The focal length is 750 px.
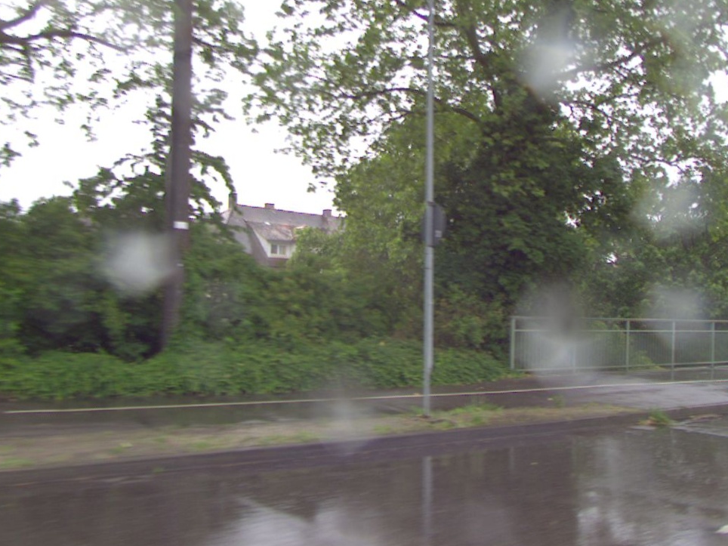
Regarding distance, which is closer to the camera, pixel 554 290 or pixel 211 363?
pixel 211 363

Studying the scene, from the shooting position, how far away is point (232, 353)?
13137 millimetres

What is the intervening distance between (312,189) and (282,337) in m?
7.35

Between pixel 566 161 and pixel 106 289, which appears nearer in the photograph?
pixel 106 289

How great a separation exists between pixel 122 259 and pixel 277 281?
3323mm

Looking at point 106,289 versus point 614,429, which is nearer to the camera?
point 614,429

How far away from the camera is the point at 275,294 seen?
592 inches

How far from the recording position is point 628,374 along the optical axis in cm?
1744

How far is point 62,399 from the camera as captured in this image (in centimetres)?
1133

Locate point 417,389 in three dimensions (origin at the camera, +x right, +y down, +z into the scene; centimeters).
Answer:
(101, 215, 1429)

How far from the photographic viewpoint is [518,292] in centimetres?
1767

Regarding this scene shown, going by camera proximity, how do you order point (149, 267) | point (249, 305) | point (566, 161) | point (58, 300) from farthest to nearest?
1. point (566, 161)
2. point (149, 267)
3. point (249, 305)
4. point (58, 300)

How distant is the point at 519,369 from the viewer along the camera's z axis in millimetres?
16839

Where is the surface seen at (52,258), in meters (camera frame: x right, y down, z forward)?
(-5.26, -0.24, 12.46)

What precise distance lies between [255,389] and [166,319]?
208 cm

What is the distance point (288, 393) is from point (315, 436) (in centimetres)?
478

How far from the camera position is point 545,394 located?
528 inches

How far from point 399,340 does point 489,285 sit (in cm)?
321

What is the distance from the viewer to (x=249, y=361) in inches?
518

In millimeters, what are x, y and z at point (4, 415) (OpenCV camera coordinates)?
(-4636, 1769, 9380)

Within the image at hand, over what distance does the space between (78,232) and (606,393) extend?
10.00 metres

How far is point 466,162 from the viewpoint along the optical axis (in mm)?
19496

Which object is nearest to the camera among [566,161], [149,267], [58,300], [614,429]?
[614,429]
